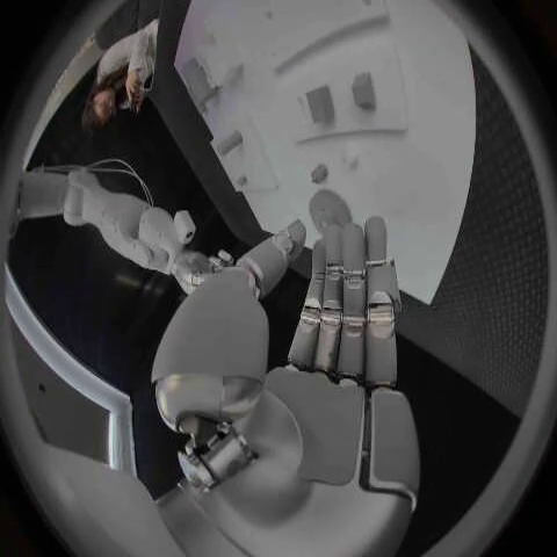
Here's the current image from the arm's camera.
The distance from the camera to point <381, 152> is 10.2 centimeters.
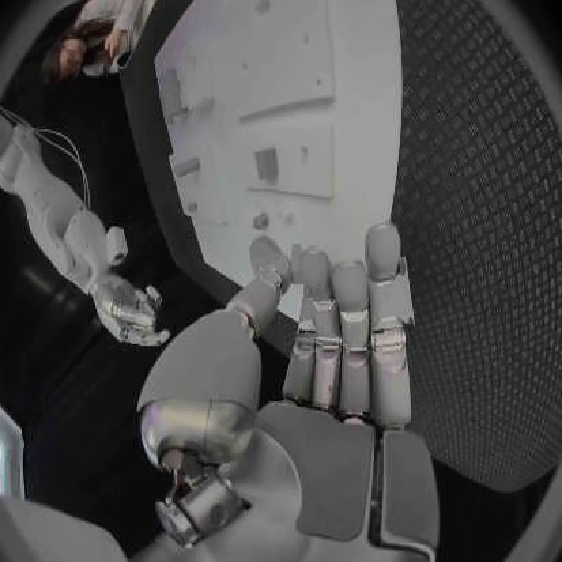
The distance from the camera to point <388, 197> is 12.7 centimeters.
